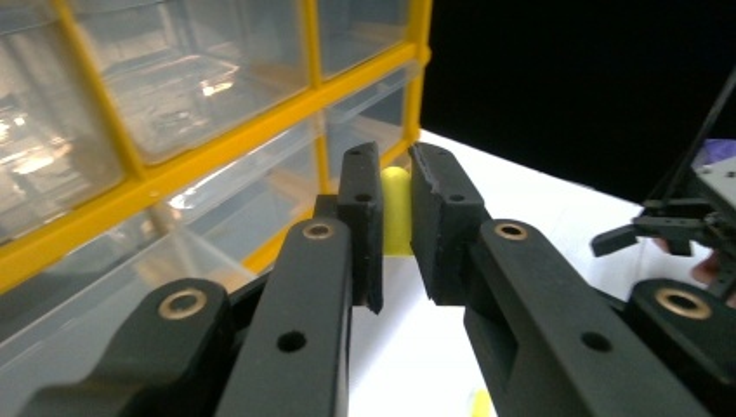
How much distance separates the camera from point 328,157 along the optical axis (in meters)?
0.29

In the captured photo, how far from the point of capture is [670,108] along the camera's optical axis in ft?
2.86

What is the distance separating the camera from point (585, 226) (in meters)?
0.47

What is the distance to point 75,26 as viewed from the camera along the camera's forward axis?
0.453 ft

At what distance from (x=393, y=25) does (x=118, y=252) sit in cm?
25.2

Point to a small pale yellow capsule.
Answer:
[396, 212]

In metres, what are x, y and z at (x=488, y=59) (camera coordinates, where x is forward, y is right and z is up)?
(1.044, 0.335, 0.414)

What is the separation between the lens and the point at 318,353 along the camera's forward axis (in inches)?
2.03

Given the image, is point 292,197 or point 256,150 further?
point 292,197

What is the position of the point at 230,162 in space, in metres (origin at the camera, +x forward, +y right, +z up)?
(0.210, -0.077, 0.026)

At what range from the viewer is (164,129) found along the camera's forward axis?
7.07 inches

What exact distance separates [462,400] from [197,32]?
316 mm

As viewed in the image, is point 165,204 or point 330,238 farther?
point 165,204

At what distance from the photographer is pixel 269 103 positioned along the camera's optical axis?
227mm

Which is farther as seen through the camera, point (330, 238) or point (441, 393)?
point (441, 393)

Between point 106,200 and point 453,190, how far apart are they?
0.15 m

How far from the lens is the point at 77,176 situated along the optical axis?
6.17 inches

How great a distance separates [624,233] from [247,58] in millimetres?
373
